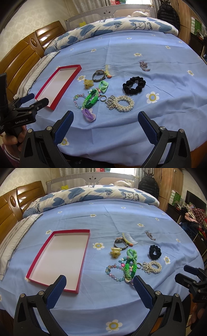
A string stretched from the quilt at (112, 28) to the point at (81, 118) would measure 95.1 centimetres.
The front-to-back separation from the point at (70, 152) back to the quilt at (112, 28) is 56.1 centimetres.
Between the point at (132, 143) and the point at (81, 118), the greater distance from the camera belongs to the point at (81, 118).
